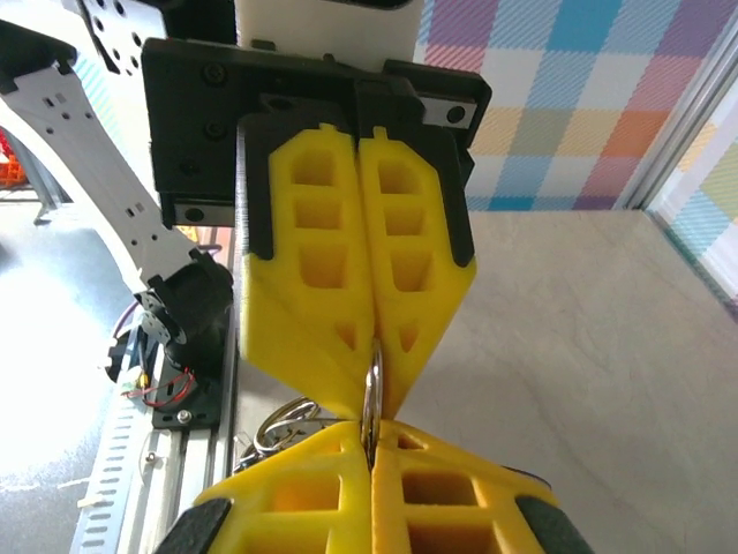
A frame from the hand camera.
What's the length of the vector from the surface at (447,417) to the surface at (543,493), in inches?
19in.
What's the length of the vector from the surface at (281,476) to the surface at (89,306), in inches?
24in.
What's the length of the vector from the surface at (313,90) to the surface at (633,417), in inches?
23in.
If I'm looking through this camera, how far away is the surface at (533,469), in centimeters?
49cm.
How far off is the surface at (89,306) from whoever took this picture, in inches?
23in.
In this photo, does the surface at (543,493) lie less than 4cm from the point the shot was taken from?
No.
